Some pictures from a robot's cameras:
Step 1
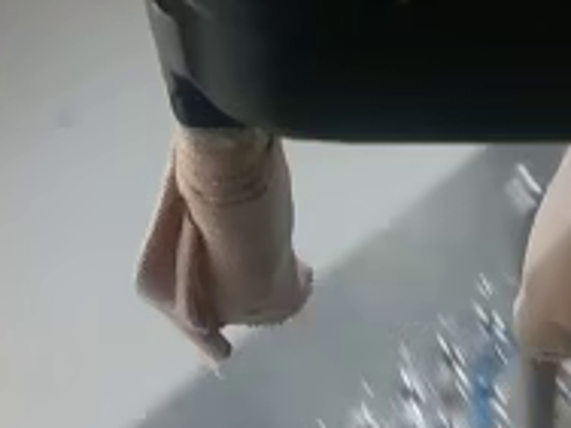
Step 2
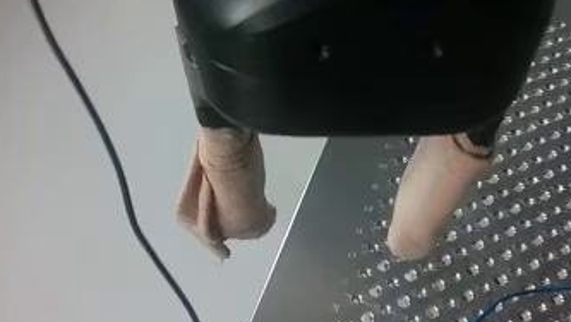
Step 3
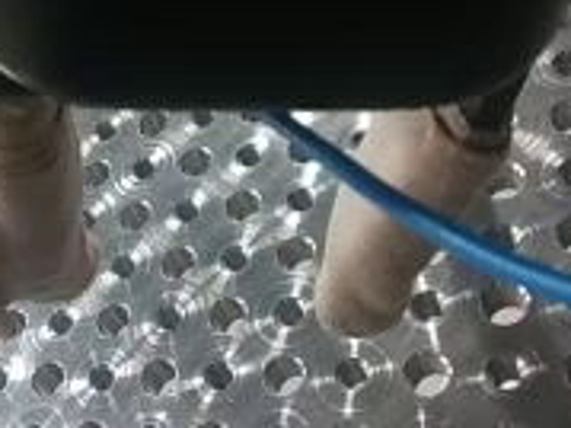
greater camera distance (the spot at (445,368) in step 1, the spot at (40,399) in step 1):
The spot at (40,399) in step 1.
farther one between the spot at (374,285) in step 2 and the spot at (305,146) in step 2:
The spot at (305,146) in step 2.
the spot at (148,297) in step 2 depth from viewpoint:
360mm.
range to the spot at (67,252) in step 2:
378mm.
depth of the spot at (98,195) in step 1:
1325mm.
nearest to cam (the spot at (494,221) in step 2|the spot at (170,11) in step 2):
The spot at (494,221) in step 2.
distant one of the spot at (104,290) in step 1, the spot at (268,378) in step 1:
The spot at (104,290) in step 1.
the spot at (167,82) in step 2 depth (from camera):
460mm.
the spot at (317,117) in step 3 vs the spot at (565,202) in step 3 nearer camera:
The spot at (565,202) in step 3.
